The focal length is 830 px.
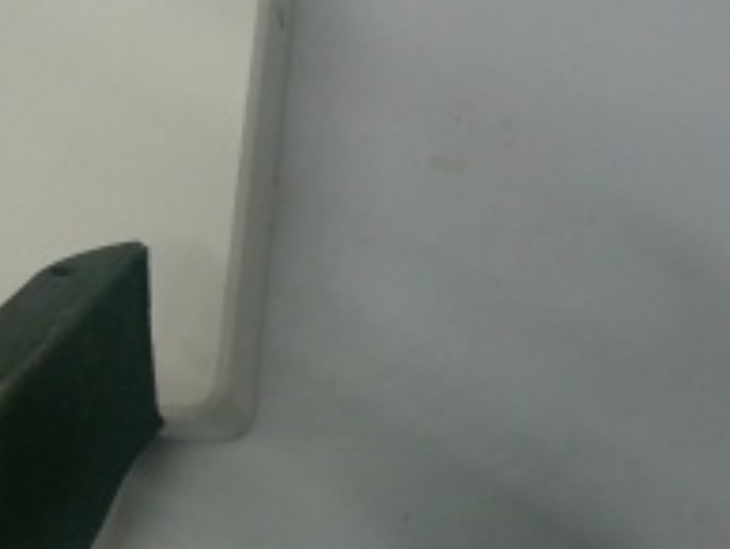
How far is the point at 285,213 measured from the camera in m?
0.148

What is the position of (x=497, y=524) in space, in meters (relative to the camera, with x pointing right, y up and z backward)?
(0.021, -0.040, -0.133)

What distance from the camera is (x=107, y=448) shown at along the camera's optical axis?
8.1 centimetres

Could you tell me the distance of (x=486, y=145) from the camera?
5.99 inches

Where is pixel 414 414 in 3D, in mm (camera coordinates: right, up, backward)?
(8, -23, -138)

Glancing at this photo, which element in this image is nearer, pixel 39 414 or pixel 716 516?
pixel 39 414

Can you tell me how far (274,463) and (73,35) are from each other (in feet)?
0.250

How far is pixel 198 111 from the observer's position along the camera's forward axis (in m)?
0.128

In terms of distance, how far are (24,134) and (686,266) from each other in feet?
0.371

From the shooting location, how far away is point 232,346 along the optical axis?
0.121 m

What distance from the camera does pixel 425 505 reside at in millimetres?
134

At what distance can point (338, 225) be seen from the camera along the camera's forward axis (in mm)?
148

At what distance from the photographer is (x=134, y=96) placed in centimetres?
12.8

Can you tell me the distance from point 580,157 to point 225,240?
2.74 inches

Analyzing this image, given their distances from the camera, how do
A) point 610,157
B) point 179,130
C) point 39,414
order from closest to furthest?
point 39,414, point 179,130, point 610,157

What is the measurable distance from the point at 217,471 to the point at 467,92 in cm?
8.2
